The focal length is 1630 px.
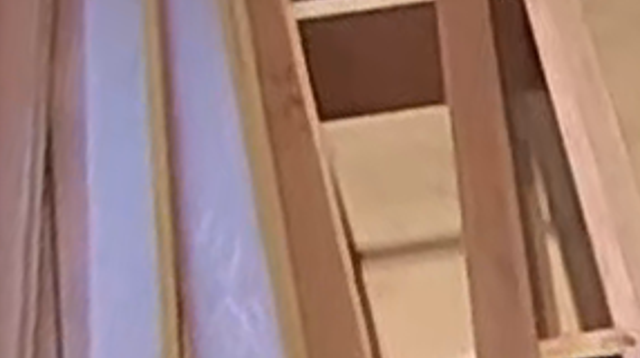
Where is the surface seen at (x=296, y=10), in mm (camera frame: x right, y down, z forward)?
(-18, -129, 1252)

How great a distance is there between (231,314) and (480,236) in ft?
0.546

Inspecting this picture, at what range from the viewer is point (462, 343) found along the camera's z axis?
4.388 feet

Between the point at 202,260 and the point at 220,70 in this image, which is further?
the point at 220,70

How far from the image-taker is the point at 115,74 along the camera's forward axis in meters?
1.207

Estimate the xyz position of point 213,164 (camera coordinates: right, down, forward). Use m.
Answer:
(-0.071, -0.010, 1.114)

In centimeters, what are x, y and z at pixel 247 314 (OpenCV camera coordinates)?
(-4.4, 8.4, 103.1)

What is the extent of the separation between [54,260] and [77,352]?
0.081m

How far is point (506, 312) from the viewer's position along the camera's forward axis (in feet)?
3.306

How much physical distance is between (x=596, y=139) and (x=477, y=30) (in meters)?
0.142

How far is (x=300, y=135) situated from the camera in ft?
3.850

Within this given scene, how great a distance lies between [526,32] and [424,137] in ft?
0.984

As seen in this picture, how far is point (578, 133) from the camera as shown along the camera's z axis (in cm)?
114.8

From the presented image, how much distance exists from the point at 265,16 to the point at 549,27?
21.4 cm

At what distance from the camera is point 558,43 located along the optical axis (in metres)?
1.204

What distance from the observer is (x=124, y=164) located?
1.143 metres

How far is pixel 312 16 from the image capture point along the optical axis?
4.110ft

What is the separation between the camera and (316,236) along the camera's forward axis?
109.6 centimetres

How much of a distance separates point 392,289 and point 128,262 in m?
0.308
